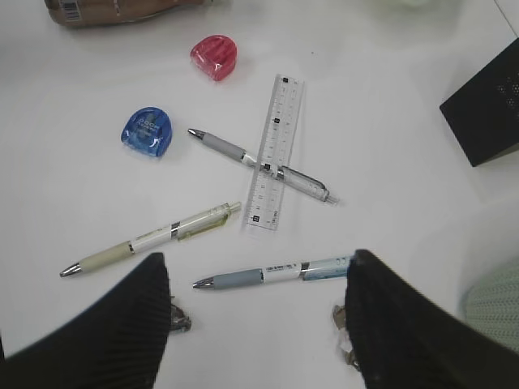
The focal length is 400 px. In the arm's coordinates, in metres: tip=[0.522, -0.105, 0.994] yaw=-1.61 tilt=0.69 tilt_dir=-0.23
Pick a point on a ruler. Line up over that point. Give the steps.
Ruler: at (273, 150)
Spot straight below the gripper: (211, 275)
Offset right in the picture ~ 0.054 m
Offset up in the picture ~ 0.111 m
Picture right, in the arm's axes = (cos(yaw), sin(yaw)) = (cos(-1.61), sin(-1.61)) = (-0.039, -0.999)
Picture up, in the arm's axes = (-sin(yaw), cos(yaw)) = (0.999, -0.039)
Move = offset right * picture right + offset up * picture up = 0.054 * (-0.039, -0.999) + 0.111 * (0.999, -0.039) = (0.109, -0.058) m
Target = tip + move = (0.522, -0.105) + (0.109, -0.058) = (0.631, -0.163) m
Length of the move = sqrt(0.109**2 + (-0.058)**2) = 0.123 m
Lined up to begin with (within 0.02 m)? 0.123 >= 0.02, so no
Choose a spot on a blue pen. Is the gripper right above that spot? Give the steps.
Blue pen: at (275, 273)
Spot straight below the gripper: (211, 275)
Offset right in the picture ~ 0.051 m
Offset up in the picture ~ 0.002 m
Picture right, in the arm's axes = (cos(yaw), sin(yaw)) = (cos(-1.61), sin(-1.61)) = (-0.039, -0.999)
Picture up, in the arm's axes = (-sin(yaw), cos(yaw)) = (0.999, -0.039)
Move = offset right * picture right + offset up * picture up = 0.051 * (-0.039, -0.999) + 0.002 * (0.999, -0.039) = (0.000, -0.051) m
Target = tip + move = (0.522, -0.105) + (0.000, -0.051) = (0.522, -0.156) m
Length of the move = sqrt(0.000**2 + (-0.051)**2) = 0.051 m
Lined up (within 0.02 m)? 0.051 >= 0.02, so no
